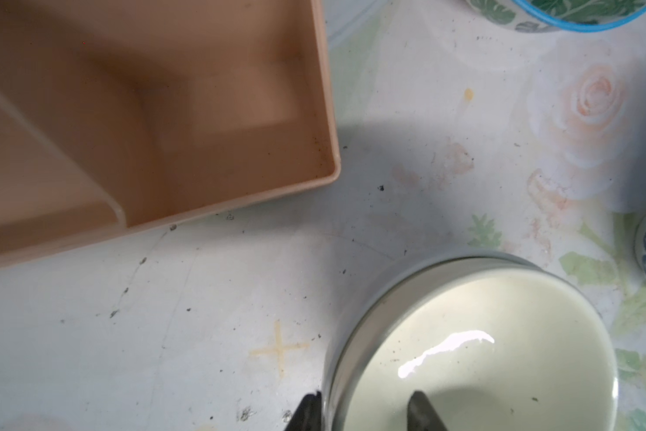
(1) What is the remaining forward travel for the fingers to reach the round cream ceramic bowl at pixel (483, 333)?
[A] 5.8 cm
[B] 4.0 cm
Solution: [B]
(2) If I'm looking through this camera, how far away is the peach plastic file organiser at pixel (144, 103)?
[A] 6.4 cm
[B] 30.3 cm
[C] 14.0 cm
Solution: [C]
(3) What left-right and up-down translation of the end effector aligns it with the peach plastic file organiser, leaving depth alone?
[A] right by 10.5 cm, then up by 7.3 cm
[B] right by 10.5 cm, then down by 7.3 cm
[C] left by 10.5 cm, then up by 7.3 cm
[D] left by 10.5 cm, then down by 7.3 cm
Solution: [C]
(4) The round cream ceramic bowl at pixel (483, 333), relative to the gripper: left side or right side?
[A] left
[B] right
Solution: [B]
